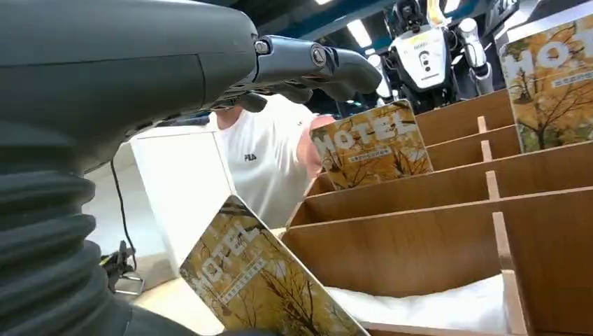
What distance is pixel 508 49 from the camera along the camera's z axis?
0.11 metres

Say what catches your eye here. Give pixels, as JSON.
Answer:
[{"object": "yellow hotel card", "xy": [262, 281]}]

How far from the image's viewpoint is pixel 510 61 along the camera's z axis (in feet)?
0.36

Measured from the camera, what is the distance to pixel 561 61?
10.4 centimetres

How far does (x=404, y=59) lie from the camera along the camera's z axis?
5.739ft

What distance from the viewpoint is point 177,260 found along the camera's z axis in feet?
1.54

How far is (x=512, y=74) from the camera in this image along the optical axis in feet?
0.36

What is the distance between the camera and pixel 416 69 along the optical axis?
68.41 inches
